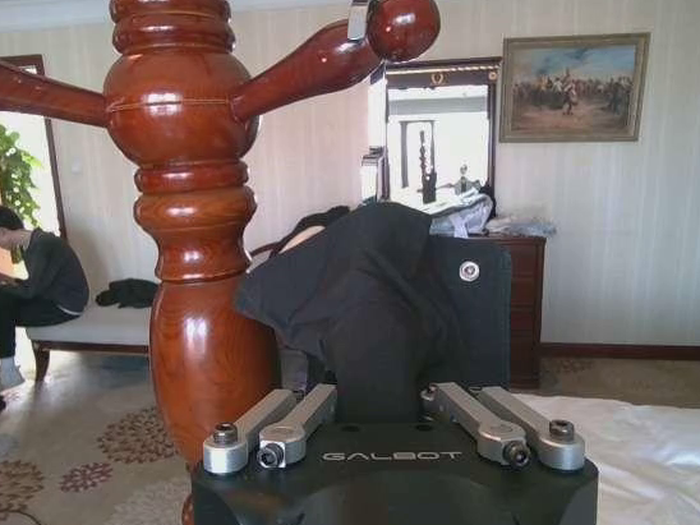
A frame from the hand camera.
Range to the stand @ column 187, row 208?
About 0.294 m from the camera.
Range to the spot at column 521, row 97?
About 3.088 m from the camera.
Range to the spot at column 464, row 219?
About 2.837 m from the camera.
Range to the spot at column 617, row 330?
About 3.297 m from the camera.
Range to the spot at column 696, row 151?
About 3.009 m from the camera.
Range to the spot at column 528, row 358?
About 2.924 m from the camera.
